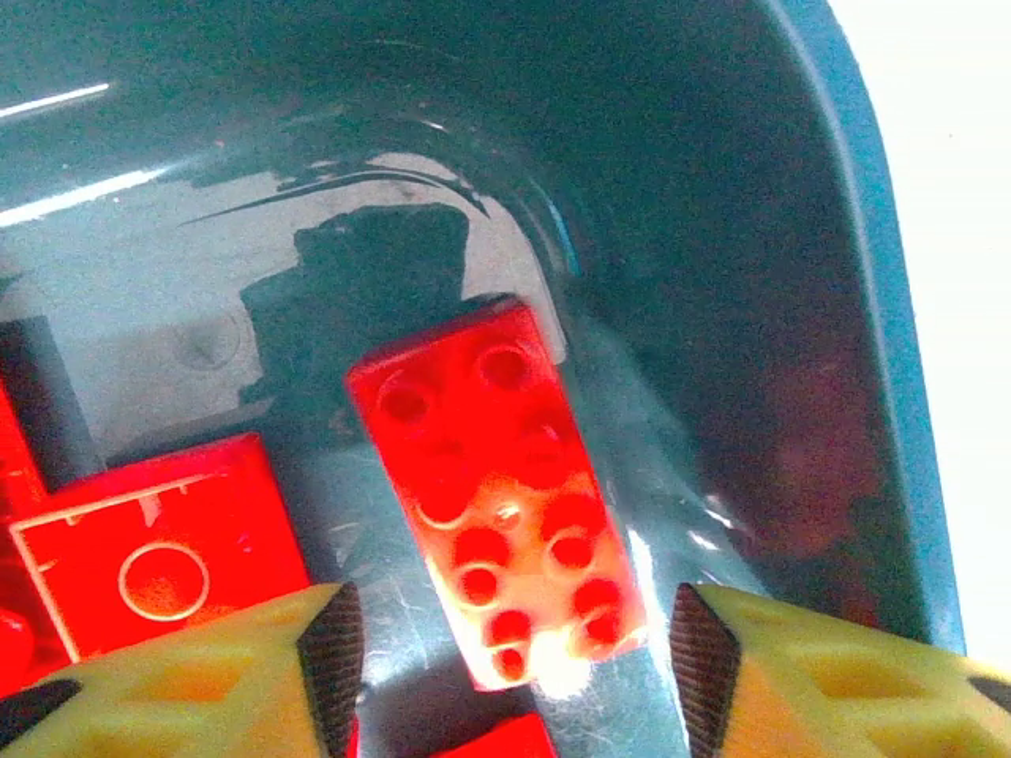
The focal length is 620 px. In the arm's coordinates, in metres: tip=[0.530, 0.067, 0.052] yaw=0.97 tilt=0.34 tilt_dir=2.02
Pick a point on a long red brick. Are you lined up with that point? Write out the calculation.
Long red brick: pixel (498, 474)
Going straight down, the gripper lands at: (502, 573)
Gap right in the image ≈ 0.000 m
Gap up in the image ≈ 0.018 m
Image right, in the arm's axes = (cos(yaw), sin(yaw)) = (cos(0.97), sin(0.97)) = (0.565, 0.825)
Image up, in the arm's axes = (-sin(yaw), cos(yaw)) = (-0.825, 0.565)
Move = gap right × image right + gap up × image up = 0.000 × (0.565, 0.825) + 0.018 × (-0.825, 0.565) = (-0.015, 0.010) m
Goal = tip + move = (0.530, 0.067) + (-0.015, 0.010) = (0.515, 0.077) m
Distance to move = √((-0.015)² + 0.010²) = 0.018 m
Lined up (within 0.02 m)? 0.018 < 0.02, so yes
